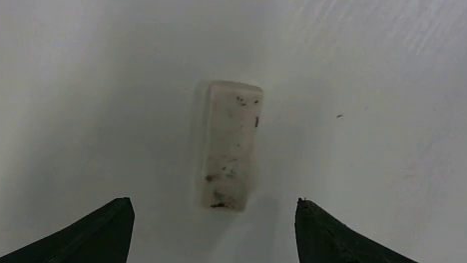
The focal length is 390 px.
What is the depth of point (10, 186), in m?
0.173
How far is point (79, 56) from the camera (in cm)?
15.1
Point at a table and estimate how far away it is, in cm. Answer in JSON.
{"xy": [25, 39], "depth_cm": 14.8}
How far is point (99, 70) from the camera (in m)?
0.153
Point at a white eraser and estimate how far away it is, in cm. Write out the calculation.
Location: (229, 144)
Opposite edges: (219, 207), (236, 82)
Apparent span = sqrt((236 - 219)**2 + (207 - 82)**2) = 126 px
True span ~ 5.4 cm
Depth = focal length * true span / apparent span = 390 * 5.4 / 126 = 16.7 cm
